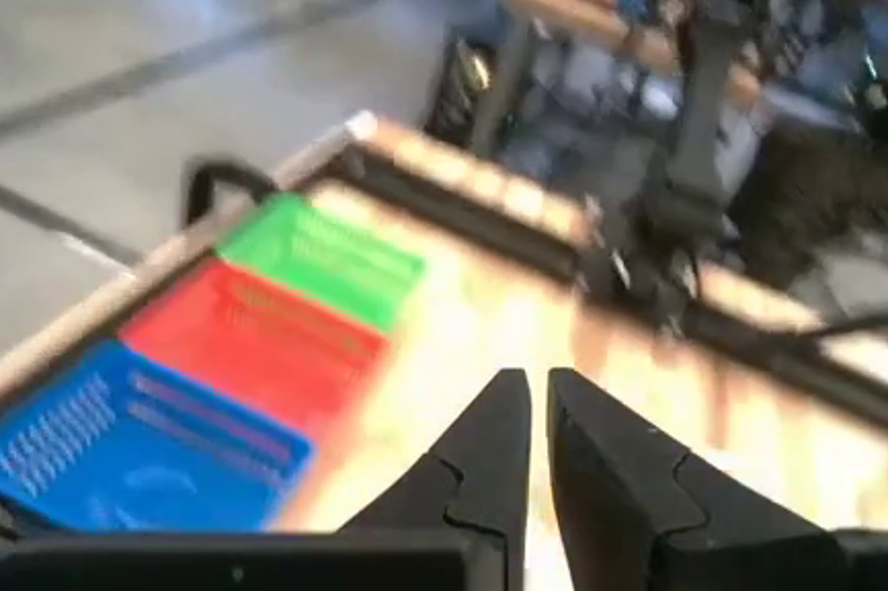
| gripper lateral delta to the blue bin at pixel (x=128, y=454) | Left: 240 mm. |
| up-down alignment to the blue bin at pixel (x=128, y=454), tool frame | Down: 193 mm. |
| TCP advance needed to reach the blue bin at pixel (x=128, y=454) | 269 mm. |
